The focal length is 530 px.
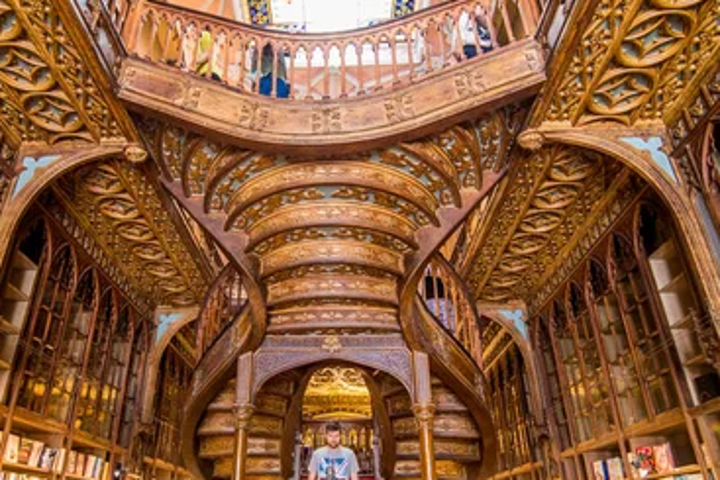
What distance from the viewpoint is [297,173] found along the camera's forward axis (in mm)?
4246

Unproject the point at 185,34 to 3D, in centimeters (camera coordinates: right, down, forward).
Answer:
(-142, -166, 418)

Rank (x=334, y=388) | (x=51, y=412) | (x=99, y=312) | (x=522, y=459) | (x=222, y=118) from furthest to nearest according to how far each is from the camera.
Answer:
(x=334, y=388) > (x=522, y=459) > (x=99, y=312) > (x=51, y=412) > (x=222, y=118)

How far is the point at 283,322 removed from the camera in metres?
5.11

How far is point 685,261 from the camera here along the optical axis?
13.7ft

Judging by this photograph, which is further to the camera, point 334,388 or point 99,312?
point 334,388

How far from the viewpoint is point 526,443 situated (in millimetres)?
7453

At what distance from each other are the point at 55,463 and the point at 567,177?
5402 millimetres

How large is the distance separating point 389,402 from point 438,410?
0.56m

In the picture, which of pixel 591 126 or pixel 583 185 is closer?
pixel 591 126

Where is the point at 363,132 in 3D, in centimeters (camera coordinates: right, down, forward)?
(1, -79, 395)

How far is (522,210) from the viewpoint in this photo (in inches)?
211

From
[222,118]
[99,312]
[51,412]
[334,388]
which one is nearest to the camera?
[222,118]

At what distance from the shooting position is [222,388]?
5.33 meters

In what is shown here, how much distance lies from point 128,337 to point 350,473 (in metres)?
3.48

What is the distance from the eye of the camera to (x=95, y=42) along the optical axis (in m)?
3.35

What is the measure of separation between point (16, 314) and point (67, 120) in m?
1.78

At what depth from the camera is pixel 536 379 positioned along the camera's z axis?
7.01m

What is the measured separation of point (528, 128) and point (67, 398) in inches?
191

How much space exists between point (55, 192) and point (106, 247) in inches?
47.9

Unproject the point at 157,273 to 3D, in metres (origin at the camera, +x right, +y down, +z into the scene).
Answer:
(-2.57, 0.42, 6.47)

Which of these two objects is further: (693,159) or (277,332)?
(277,332)

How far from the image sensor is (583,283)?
5.95m
